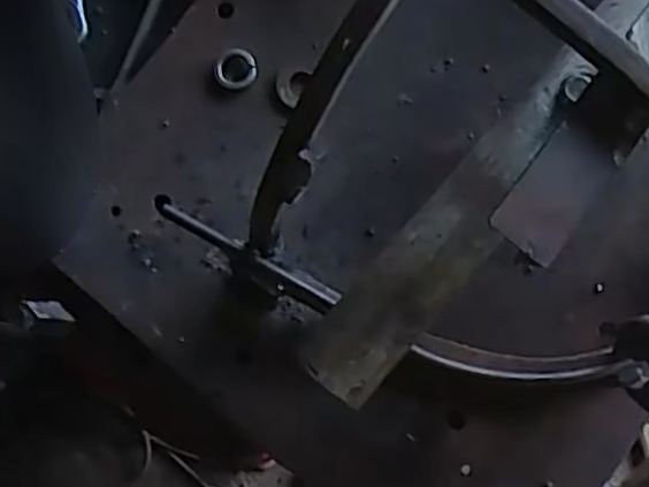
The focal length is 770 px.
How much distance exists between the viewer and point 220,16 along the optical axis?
0.361 m

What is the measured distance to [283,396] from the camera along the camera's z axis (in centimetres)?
33.7

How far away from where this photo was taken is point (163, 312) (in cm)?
34.3

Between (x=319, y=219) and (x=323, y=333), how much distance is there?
8.1 centimetres

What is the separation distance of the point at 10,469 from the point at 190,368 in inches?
35.57

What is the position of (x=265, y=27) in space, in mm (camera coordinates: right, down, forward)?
(-27, -101, 358)

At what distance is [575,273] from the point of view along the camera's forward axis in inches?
13.33

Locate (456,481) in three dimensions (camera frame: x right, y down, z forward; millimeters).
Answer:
(57, 103, 330)

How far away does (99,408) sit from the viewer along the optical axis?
1122mm

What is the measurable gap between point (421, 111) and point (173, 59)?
117mm

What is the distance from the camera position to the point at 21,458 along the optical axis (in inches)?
43.90

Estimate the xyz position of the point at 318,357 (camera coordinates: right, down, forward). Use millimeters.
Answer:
(-2, 41, 278)

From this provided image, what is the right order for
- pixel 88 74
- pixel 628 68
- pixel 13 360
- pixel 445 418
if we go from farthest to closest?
pixel 13 360
pixel 88 74
pixel 445 418
pixel 628 68

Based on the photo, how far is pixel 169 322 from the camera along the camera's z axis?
34.1cm

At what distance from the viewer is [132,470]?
1121 mm

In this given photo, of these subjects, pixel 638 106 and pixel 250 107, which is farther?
pixel 250 107

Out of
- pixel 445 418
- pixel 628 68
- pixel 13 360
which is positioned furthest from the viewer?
pixel 13 360

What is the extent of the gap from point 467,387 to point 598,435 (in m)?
0.059

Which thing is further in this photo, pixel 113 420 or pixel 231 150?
pixel 113 420

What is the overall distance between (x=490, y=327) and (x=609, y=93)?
0.128 metres

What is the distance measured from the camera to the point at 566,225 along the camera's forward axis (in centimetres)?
24.7

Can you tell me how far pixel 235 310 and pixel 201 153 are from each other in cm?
7.4

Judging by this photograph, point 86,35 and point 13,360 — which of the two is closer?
point 86,35
